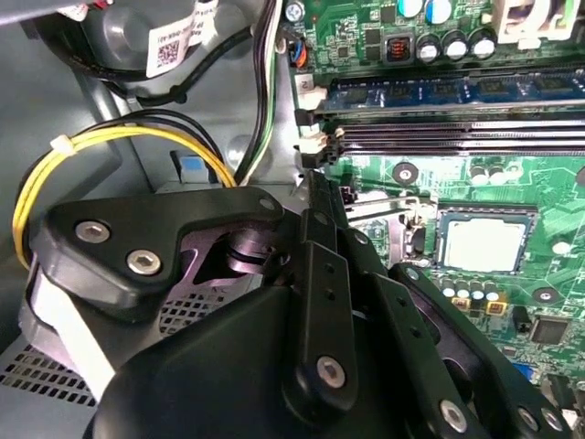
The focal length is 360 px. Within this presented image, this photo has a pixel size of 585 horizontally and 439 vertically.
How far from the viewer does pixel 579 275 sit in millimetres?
180

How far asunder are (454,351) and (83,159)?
0.185m

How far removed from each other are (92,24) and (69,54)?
7.6 cm

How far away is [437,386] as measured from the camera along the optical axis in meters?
0.071

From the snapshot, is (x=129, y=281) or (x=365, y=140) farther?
(x=365, y=140)

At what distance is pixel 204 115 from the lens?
0.192 meters

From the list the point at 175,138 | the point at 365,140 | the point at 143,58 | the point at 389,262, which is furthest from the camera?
the point at 389,262

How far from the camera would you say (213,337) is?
0.216 feet

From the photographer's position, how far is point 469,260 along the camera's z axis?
184 millimetres

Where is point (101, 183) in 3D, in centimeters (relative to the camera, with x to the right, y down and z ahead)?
(-10.5, -1.9, 19.8)

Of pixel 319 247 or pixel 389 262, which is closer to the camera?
pixel 319 247

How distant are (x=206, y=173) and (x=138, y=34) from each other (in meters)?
0.078

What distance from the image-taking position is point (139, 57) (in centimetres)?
18.2

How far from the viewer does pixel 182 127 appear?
13.5 centimetres

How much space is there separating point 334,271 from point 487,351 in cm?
4.7

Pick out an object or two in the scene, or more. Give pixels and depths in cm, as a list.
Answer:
- cpu (485, 242): 17.5 cm

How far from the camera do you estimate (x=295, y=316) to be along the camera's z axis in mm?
76

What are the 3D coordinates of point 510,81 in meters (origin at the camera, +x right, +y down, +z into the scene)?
(0.074, -0.046, 0.121)
